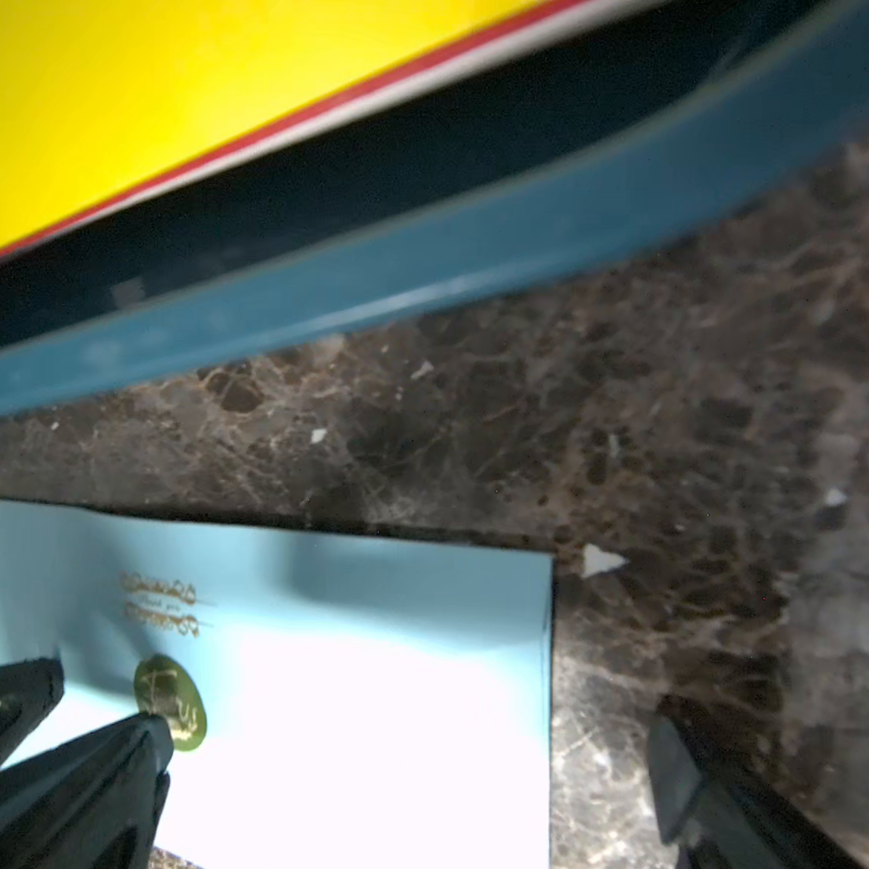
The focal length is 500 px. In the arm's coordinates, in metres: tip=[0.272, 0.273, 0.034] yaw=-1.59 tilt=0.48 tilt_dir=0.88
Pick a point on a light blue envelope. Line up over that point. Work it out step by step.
Light blue envelope: at (364, 654)
Spot straight below the gripper: (444, 675)
Offset right in the image ~ -0.021 m
Offset up in the image ~ 0.001 m
Image right, in the arm's axes = (cos(yaw), sin(yaw)) = (cos(-1.59), sin(-1.59)) = (-0.019, -1.000)
Image up, in the arm's axes = (-sin(yaw), cos(yaw)) = (1.000, -0.019)
Move = offset right * image right + offset up * image up = -0.021 * (-0.019, -1.000) + 0.001 * (1.000, -0.019) = (0.001, 0.021) m
Goal = tip + move = (0.272, 0.273) + (0.001, 0.021) = (0.273, 0.294) m
Length of the move = sqrt(0.001**2 + 0.021**2) = 0.021 m
Already lined up (within 0.02 m)? 0.021 >= 0.02, so no
